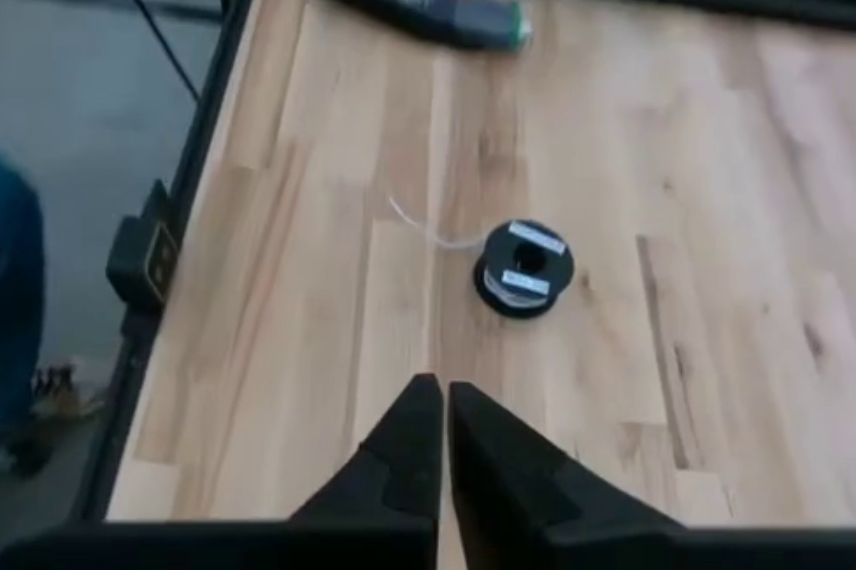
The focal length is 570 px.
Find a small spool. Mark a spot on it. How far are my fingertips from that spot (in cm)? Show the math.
Where the fingertips would meet: pixel (447, 401), depth ~ 10.9 cm
Small spool: pixel (523, 267), depth ~ 41.3 cm
Forward = object depth - fingertip depth = 41.3 - 10.9 = 30.4 cm
Right of the fingertips ~ 8.5 cm
Down from the fingertips ~ -4.6 cm
Distance = sqrt(forward**2 + right**2 + down**2) = sqrt(30.4**2 + 8.5**2 + (-4.6)**2) = 31.9 cm
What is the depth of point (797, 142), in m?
0.554
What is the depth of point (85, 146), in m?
1.375
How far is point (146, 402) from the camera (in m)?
0.366
